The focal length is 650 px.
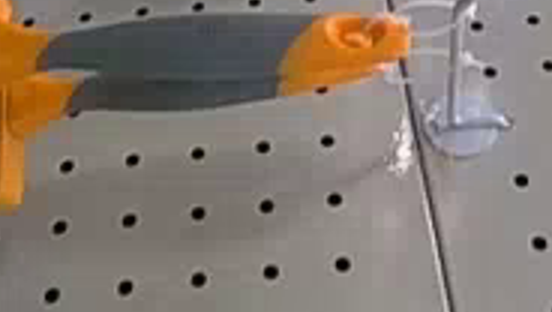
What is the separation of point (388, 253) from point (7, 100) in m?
0.156

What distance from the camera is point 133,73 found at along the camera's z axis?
0.693ft

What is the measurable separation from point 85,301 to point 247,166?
0.278 feet

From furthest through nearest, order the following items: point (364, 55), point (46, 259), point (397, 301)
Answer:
point (46, 259)
point (397, 301)
point (364, 55)

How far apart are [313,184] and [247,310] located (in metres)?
0.060

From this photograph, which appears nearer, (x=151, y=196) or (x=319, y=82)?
(x=319, y=82)

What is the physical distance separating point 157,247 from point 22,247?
0.056 m

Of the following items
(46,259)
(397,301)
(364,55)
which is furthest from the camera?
(46,259)

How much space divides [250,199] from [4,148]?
9.8 centimetres

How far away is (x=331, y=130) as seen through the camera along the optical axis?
297 millimetres

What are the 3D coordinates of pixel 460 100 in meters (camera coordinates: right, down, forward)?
(0.086, -0.026, 0.297)

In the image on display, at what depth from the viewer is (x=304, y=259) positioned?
268mm

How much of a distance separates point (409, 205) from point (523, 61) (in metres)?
0.096

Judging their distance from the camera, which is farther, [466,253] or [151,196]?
[151,196]

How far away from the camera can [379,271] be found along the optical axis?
0.864 ft

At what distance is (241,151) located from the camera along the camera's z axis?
29.5cm

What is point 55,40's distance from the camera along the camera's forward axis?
212 millimetres

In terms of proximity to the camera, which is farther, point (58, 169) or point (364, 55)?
point (58, 169)

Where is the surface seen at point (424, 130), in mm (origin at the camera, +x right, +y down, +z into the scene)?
(68, -12, 293)

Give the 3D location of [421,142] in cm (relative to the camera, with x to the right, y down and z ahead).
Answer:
(6.6, -0.6, 29.0)

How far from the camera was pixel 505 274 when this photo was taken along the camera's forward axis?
0.257m

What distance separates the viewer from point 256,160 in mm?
292

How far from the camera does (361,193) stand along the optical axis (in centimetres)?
28.0
